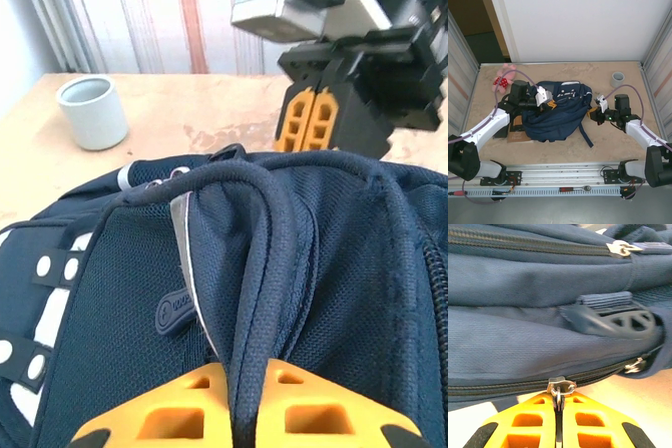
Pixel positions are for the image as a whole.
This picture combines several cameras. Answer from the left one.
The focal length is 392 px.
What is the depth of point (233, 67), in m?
0.71
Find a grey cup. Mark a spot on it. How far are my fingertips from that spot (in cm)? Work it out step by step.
Where the fingertips would meet: pixel (240, 379), depth ≈ 9.4 cm
Grey cup: pixel (94, 111), depth ≈ 48.5 cm
Forward = object depth - fingertip depth = 48.5 - 9.4 = 39.1 cm
Right of the fingertips ≈ -17.9 cm
Down from the fingertips ≈ -19.1 cm
Straight-line distance = √(forward² + right² + down²) = √(39.1² + (-17.9)² + (-19.1)²) = 47.1 cm
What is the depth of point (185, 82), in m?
0.64
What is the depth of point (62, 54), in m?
0.74
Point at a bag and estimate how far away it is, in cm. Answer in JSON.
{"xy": [372, 301], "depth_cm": 10.0}
